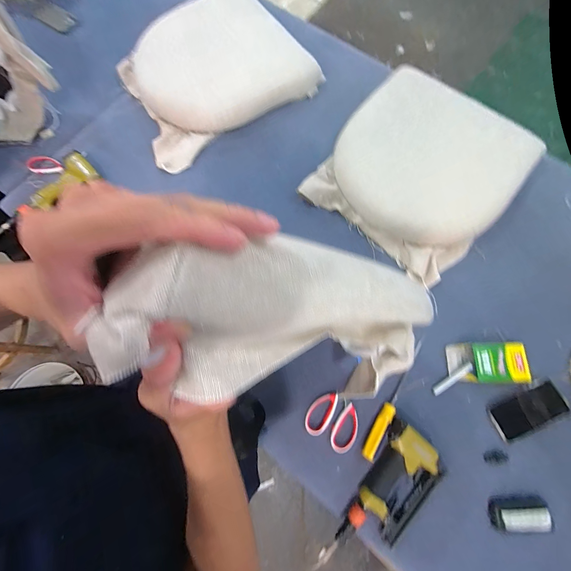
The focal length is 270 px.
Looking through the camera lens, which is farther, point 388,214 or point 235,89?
point 235,89

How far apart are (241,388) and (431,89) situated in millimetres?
877

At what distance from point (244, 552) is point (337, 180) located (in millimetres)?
716

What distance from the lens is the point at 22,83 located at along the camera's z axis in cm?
73.9

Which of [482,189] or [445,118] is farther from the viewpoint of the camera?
[445,118]

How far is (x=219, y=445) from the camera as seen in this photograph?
240mm

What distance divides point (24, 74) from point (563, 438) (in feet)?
5.068

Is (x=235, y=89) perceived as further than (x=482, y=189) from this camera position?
Yes

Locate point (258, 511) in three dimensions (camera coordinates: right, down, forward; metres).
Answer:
(-0.122, 1.004, 1.216)

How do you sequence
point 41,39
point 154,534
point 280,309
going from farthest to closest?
point 41,39
point 154,534
point 280,309

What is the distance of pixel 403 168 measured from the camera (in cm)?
64.9

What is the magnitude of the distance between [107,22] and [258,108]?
0.718 metres

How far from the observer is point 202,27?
768mm

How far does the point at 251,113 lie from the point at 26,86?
605 millimetres

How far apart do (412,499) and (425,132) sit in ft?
2.663

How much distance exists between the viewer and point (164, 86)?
2.701ft

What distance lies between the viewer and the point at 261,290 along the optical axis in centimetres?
14.7

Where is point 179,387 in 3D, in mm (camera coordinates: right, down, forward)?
(-65, 62, 167)

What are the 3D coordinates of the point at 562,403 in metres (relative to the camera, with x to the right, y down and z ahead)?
(0.576, 0.246, 0.570)

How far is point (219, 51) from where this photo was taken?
765 mm

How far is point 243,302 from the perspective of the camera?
0.463 feet

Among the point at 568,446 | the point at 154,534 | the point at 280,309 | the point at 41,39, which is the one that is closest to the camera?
the point at 280,309

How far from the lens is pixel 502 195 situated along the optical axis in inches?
23.54
